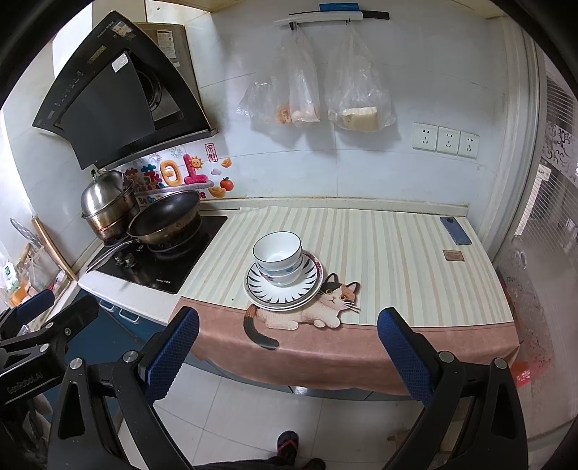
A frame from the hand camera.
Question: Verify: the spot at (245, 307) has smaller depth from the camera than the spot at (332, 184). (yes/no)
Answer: yes

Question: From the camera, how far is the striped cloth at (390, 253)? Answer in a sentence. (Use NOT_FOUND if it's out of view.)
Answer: Seen from the camera, the striped cloth at (390, 253) lies at a depth of 62.4cm.

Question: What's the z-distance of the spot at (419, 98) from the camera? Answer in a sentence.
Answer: Looking through the camera, the spot at (419, 98) is about 48.5cm away.

